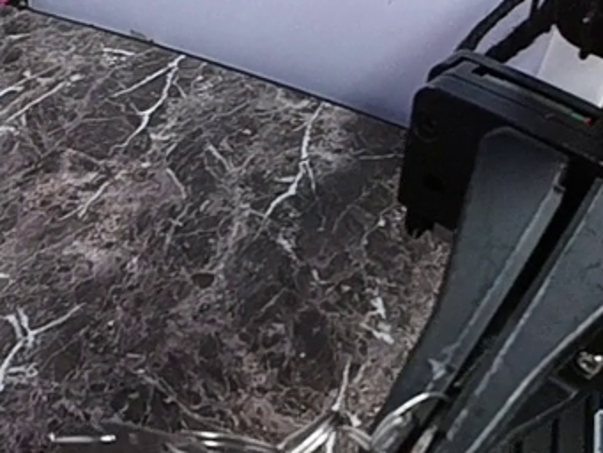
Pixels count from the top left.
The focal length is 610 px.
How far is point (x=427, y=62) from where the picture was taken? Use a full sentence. The distance between the lens and point (x=427, y=62) is 66 cm.
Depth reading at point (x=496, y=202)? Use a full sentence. The distance from the camera to point (x=496, y=202) is 12 cm.
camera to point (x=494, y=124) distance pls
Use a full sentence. Point (x=494, y=124) sits 13 cm from the camera.
